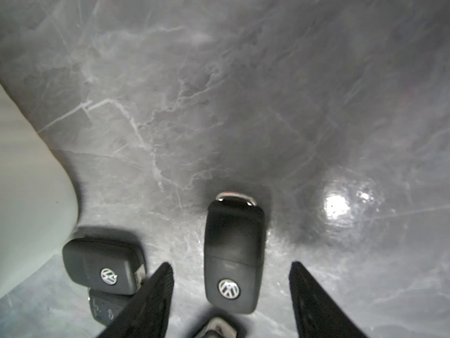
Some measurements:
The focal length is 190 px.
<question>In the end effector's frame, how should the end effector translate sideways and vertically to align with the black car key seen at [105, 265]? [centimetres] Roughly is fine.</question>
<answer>8 to the left, 3 down</answer>
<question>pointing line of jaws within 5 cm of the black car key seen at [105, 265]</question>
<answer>no</answer>
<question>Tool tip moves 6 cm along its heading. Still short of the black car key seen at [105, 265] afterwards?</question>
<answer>no</answer>
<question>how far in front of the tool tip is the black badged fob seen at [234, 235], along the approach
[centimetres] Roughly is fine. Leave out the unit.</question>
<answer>1</answer>
